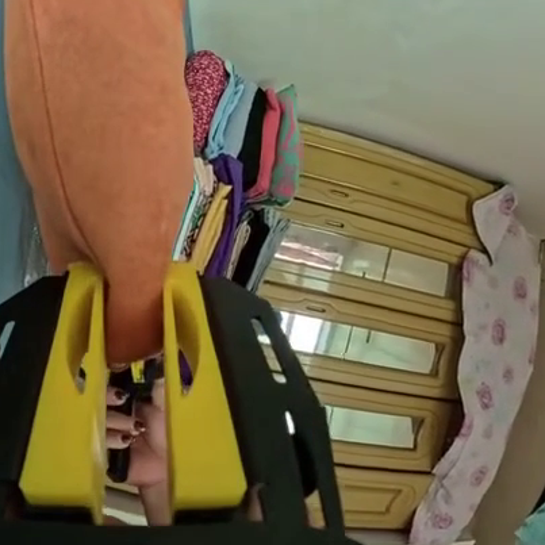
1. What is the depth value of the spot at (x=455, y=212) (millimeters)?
Along the camera's viewing axis, the spot at (x=455, y=212) is 2423 millimeters out.
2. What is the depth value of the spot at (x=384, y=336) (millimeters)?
Along the camera's viewing axis, the spot at (x=384, y=336) is 2360 millimeters out.
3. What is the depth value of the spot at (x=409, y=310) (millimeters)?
Along the camera's viewing axis, the spot at (x=409, y=310) is 2385 millimeters out.
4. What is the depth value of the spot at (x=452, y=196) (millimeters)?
Along the camera's viewing axis, the spot at (x=452, y=196) is 2423 millimeters out.
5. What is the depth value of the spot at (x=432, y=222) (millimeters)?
Along the camera's viewing axis, the spot at (x=432, y=222) is 2390 millimeters out.
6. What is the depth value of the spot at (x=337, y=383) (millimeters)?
Along the camera's viewing axis, the spot at (x=337, y=383) is 2290 millimeters out.
